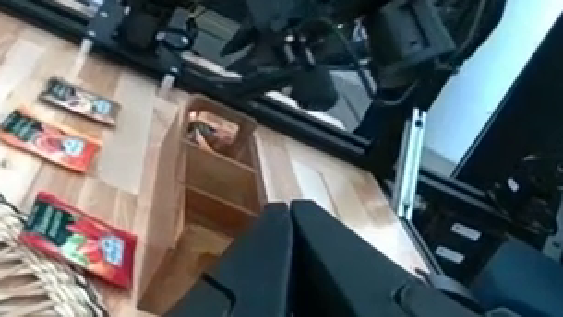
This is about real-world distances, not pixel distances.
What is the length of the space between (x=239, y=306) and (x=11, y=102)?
1.632 feet

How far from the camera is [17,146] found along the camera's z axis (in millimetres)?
447

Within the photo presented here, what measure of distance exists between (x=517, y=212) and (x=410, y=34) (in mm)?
480

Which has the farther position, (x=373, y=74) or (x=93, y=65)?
(x=93, y=65)

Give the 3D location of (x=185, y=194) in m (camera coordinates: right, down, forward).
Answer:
(-0.071, 0.026, 0.434)

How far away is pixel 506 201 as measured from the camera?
92.1 centimetres

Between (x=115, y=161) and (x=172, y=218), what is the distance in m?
0.143

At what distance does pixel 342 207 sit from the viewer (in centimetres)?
67.6

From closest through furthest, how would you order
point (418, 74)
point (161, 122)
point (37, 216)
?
point (37, 216)
point (418, 74)
point (161, 122)

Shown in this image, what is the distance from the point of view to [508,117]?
7.858 feet

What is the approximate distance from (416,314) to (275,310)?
1.5 centimetres

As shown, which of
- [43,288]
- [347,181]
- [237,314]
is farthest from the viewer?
[347,181]

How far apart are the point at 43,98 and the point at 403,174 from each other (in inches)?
17.44

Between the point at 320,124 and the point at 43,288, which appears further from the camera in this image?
the point at 320,124

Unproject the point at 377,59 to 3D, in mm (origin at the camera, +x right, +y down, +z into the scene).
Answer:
(88, -92, 557)

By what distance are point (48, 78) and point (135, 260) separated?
269 mm

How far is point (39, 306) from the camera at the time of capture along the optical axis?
1.039 ft

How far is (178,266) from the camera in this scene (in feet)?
1.203

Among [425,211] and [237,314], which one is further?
[425,211]

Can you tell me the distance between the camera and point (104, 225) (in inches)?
16.06

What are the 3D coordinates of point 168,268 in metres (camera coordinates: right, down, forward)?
(-0.069, 0.067, 0.365)

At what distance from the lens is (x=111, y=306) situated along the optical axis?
0.352 meters

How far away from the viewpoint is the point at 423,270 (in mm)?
630
